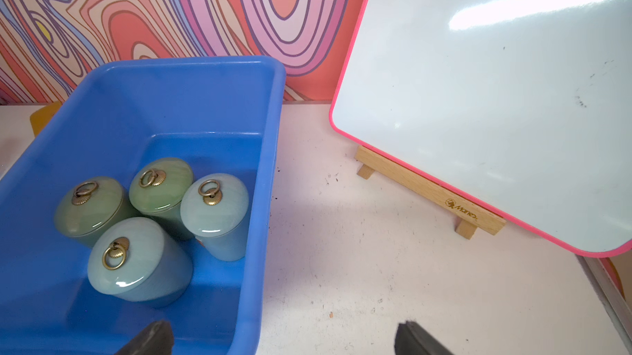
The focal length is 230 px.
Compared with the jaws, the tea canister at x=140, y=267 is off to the left.
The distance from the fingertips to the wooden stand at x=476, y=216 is 11.8 in.
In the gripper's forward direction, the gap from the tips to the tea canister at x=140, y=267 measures 4.8 in.
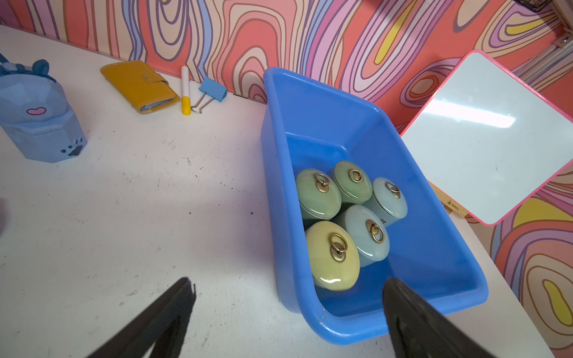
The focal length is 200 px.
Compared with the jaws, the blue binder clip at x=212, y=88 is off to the left.
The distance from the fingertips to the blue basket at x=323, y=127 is 16.9 in.
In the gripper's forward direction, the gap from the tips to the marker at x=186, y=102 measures 13.4 in.
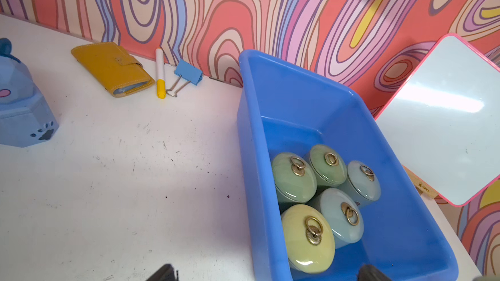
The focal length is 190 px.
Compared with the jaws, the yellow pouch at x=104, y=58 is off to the left.
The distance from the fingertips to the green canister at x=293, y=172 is 7.4 in.
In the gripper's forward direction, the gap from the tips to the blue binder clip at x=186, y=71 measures 15.6 in.
